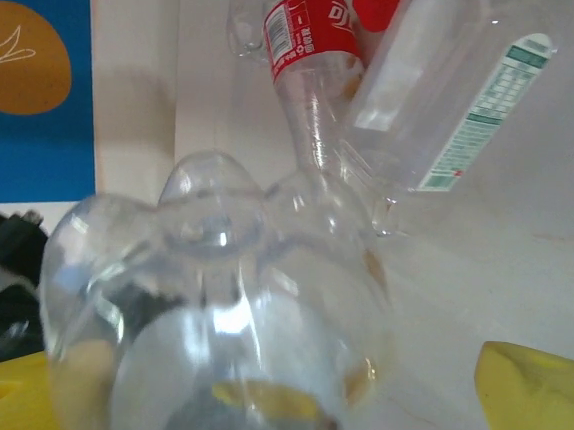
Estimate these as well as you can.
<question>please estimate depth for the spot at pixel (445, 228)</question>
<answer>Roughly 22.4 centimetres.</answer>
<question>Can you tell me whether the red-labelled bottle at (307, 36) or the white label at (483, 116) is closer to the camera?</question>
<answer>The white label.</answer>
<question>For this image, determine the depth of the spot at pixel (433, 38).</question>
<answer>Roughly 16.1 centimetres.</answer>
